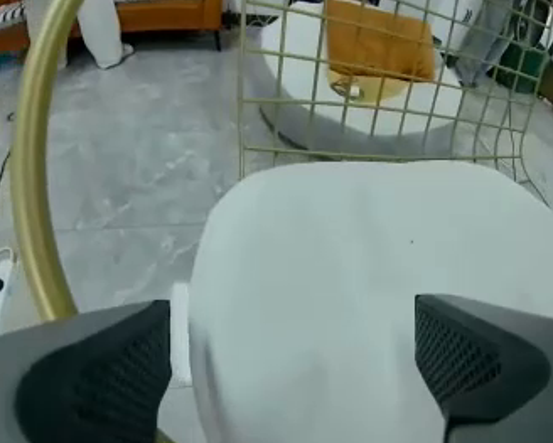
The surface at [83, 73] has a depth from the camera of 1.01 m.
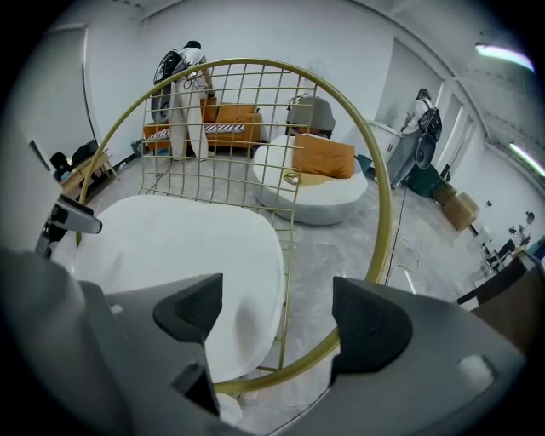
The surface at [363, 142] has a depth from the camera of 1.57 m.
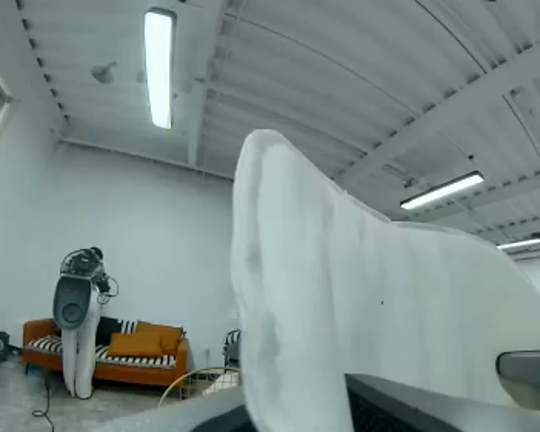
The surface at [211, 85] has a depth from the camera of 1.92 m.
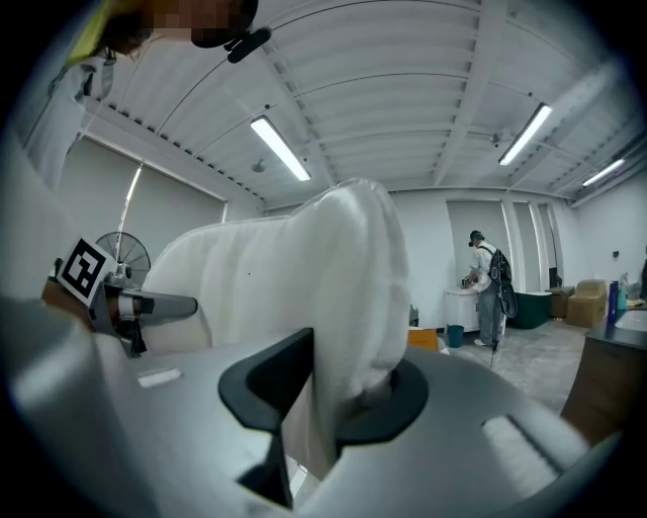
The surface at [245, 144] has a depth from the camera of 1.74 m.
